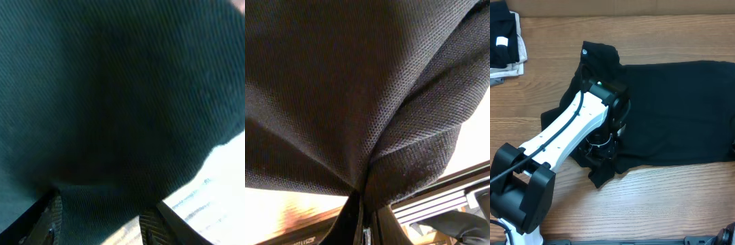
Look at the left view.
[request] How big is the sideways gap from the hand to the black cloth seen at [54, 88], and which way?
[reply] Close to 16 millimetres left.
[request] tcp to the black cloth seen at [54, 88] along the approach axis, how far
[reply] 6 millimetres in the pointing direction.
